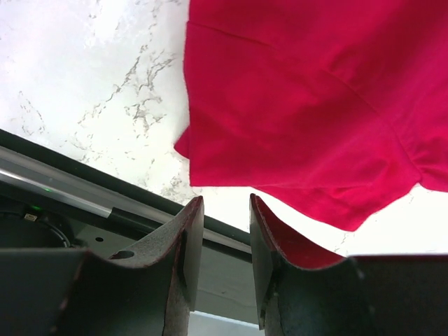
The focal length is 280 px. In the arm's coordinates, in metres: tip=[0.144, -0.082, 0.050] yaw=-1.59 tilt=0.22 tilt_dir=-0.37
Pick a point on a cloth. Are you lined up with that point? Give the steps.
Cloth: pixel (318, 97)
Where the gripper would land: (221, 164)
Gap right in the picture ≈ 0.057 m
Gap up in the picture ≈ 0.042 m
Picture right, in the arm's axes = (cos(yaw), sin(yaw)) = (cos(-1.59), sin(-1.59)) = (-0.019, -1.000)
Picture up, in the arm's axes = (-sin(yaw), cos(yaw)) = (1.000, -0.019)
Move = gap right × picture right + gap up × picture up = 0.057 × (-0.019, -1.000) + 0.042 × (1.000, -0.019) = (0.041, -0.058) m
Target = tip + move = (0.144, -0.082) + (0.041, -0.058) = (0.185, -0.140) m
Length of the move = √(0.041² + (-0.058)²) = 0.071 m
Lined up (within 0.02 m)? 0.071 ≥ 0.02, so no
